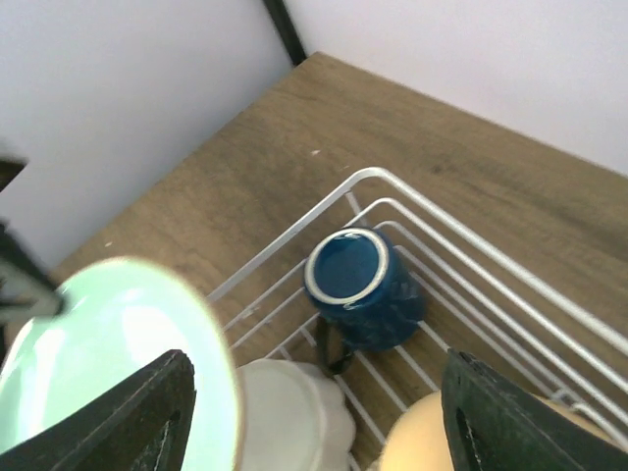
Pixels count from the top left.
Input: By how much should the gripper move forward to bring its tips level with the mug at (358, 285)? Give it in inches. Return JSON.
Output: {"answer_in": 7.1}
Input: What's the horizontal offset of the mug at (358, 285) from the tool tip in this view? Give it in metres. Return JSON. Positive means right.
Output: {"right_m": 0.032}
